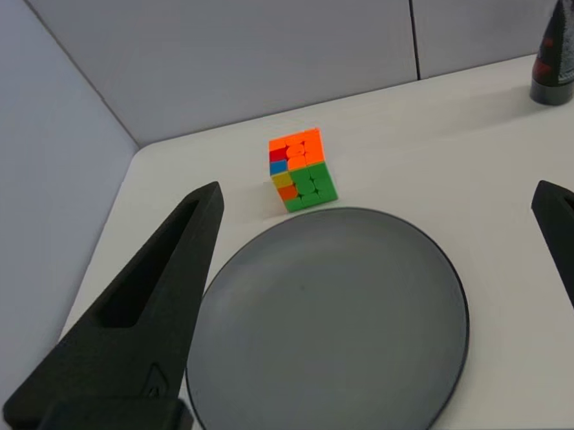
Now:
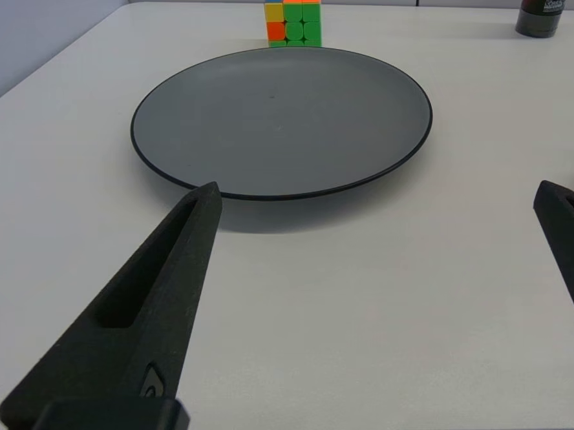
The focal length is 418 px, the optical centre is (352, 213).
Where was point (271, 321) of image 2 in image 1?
out of view
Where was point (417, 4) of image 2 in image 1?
[418, 76]
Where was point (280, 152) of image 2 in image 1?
[327, 376]
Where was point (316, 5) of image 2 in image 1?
[321, 163]
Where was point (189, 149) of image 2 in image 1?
[244, 391]
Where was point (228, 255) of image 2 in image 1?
out of view
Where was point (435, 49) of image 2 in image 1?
[450, 154]
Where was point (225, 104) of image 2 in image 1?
[262, 309]
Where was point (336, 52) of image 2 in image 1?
[351, 214]
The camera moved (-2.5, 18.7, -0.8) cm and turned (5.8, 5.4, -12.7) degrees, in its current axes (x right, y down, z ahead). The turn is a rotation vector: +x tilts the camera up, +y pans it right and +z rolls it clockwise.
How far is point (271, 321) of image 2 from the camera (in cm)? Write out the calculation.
Same point in image 1: out of view, so can't triangulate
Estimated depth: about 20.6 cm
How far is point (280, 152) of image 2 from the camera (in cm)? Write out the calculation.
Same point in image 1: (327, 376)
Lens distortion: small
With the camera's turn undone = (327, 376) rotated by (-5.8, -5.4, 12.7) degrees = (243, 415)
Parallax in y = 415 - 152 = 263 px
Pixels from centre = 415 - 213 = 202 px
Depth = (focal length * move down - pixels from centre * move ahead) / parallax = (418 * 18.7 - 202 * (-0.8)) / 263 = (7816.6 - (-161.6)) / 263 = 7978.2 / 263 = 30.3 cm
